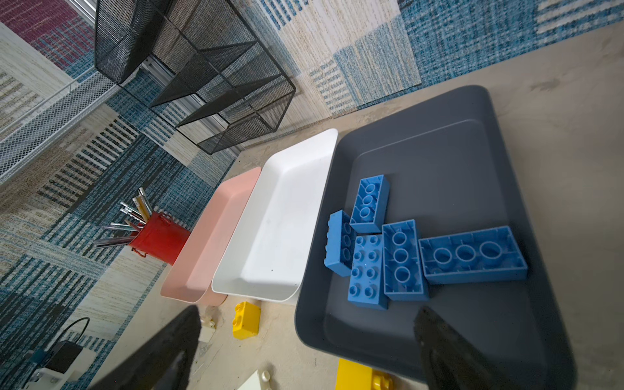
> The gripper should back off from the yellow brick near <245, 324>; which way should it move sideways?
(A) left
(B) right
B
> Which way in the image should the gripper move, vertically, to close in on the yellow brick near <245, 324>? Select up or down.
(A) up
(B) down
B
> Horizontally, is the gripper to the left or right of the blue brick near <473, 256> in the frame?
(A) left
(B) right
A
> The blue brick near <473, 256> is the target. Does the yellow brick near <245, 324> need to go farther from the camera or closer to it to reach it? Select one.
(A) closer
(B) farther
A
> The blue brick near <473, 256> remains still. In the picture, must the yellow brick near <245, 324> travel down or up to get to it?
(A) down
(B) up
B
